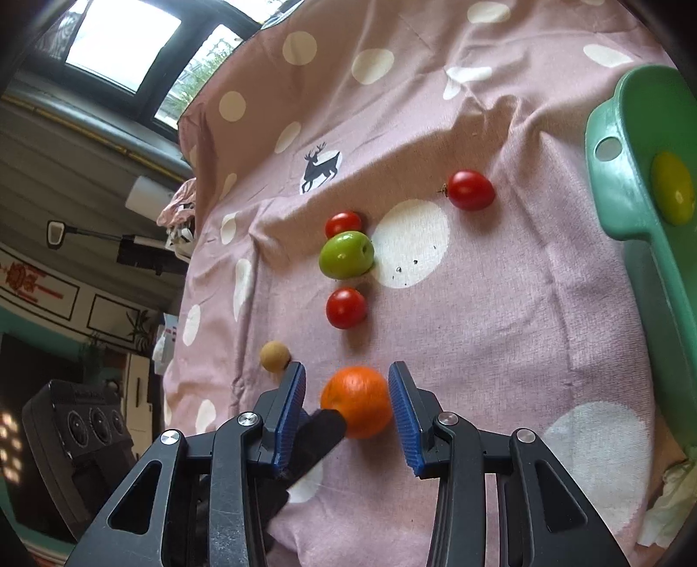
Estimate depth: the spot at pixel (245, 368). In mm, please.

The spot at pixel (245, 368) is at a depth of 225 mm.

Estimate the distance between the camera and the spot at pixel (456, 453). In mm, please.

Relative to the camera, the spot at pixel (456, 453) sits at a depth of 61 mm.

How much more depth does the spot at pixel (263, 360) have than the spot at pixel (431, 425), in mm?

Relative to the spot at pixel (431, 425), the spot at pixel (263, 360) is further back by 141 mm.

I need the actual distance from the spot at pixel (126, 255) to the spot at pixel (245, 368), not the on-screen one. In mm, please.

The segment joining the spot at pixel (126, 255) and the spot at pixel (245, 368) has a length of 1265 mm.

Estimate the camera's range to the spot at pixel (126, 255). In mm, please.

Looking through the camera, the spot at pixel (126, 255) is about 972 mm away.

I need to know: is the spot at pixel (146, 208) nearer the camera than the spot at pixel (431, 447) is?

No

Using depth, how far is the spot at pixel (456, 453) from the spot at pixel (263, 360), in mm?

distance from the spot at pixel (456, 453) to the spot at pixel (263, 360) is roughly 184 mm

